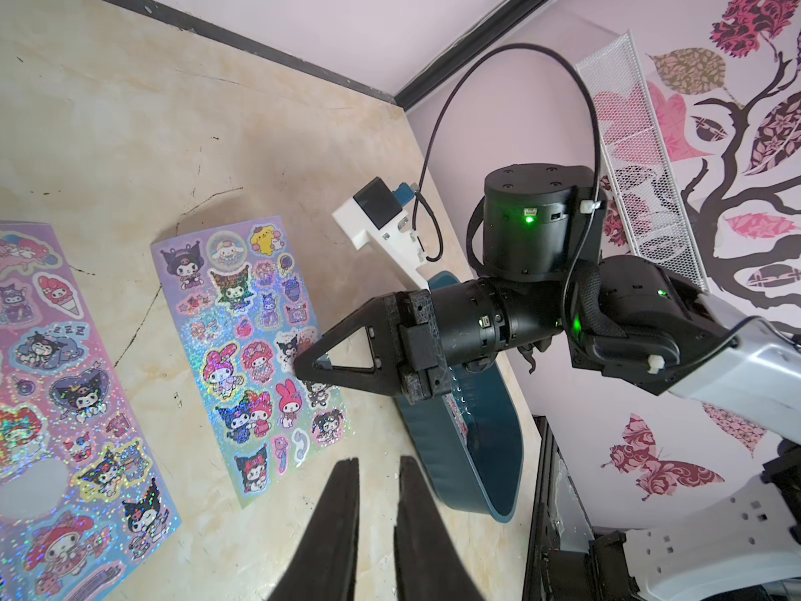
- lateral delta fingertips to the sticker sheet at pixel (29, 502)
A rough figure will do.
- Left 146 mm
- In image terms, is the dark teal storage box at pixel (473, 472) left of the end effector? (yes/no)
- No
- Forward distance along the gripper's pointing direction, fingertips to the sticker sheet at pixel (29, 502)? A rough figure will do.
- 27 mm
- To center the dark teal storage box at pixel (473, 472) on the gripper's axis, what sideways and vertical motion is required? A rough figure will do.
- Right 97 mm and down 203 mm
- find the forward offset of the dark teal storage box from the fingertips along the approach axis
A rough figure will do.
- 149 mm
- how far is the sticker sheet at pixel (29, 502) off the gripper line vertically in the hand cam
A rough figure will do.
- Down 53 mm
